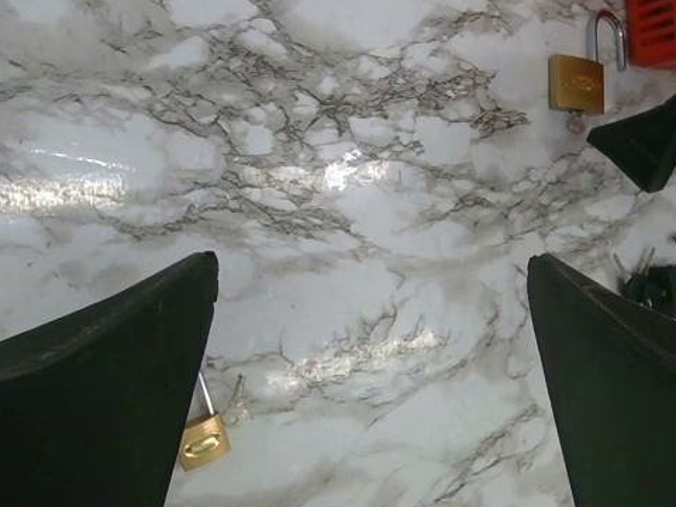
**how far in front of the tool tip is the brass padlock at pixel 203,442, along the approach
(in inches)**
0.8 inches along the approach axis.

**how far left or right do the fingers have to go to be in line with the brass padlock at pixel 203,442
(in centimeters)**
That's 11.3 centimeters left.

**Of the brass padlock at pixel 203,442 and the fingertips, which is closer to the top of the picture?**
The fingertips are nearer the top of the picture than the brass padlock at pixel 203,442.

